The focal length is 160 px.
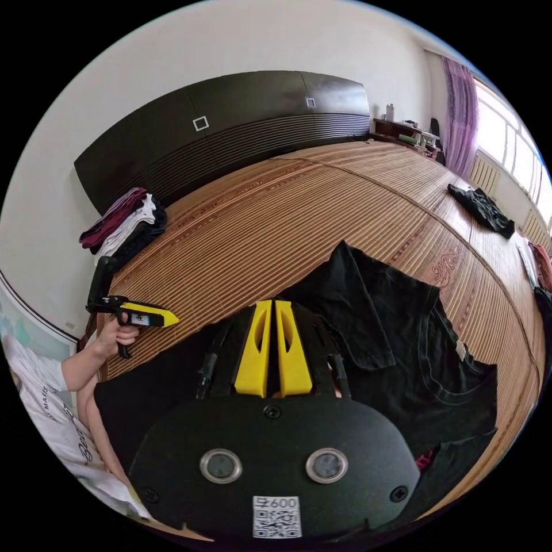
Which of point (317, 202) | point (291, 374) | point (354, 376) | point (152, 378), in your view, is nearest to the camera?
point (291, 374)

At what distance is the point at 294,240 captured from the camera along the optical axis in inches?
15.52

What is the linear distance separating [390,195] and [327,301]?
0.47m

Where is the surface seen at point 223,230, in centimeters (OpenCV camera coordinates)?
(-15.3, -15.9, 47.6)

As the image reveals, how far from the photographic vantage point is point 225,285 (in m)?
0.36

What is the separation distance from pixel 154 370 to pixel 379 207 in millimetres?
739

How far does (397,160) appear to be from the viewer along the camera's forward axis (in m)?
0.64

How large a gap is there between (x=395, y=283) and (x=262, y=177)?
68.4 cm

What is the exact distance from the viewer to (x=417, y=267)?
0.28 m

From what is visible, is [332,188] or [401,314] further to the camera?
[332,188]

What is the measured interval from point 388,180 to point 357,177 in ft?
0.48

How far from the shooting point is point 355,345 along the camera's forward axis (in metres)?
0.23

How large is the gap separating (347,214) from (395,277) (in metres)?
0.23

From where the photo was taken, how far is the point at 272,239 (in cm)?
41.0

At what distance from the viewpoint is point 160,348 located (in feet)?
1.00

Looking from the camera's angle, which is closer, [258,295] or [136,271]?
[258,295]

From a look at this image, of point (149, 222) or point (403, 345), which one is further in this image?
point (149, 222)

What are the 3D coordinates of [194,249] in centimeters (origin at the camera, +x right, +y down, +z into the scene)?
(-24.2, -10.1, 46.0)

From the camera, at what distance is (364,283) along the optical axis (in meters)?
0.28

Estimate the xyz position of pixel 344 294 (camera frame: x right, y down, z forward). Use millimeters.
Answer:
(133, 23, 283)

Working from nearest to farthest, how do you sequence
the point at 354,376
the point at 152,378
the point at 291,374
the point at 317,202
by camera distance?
the point at 291,374
the point at 354,376
the point at 152,378
the point at 317,202

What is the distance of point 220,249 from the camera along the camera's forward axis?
433 mm

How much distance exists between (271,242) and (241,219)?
0.539ft
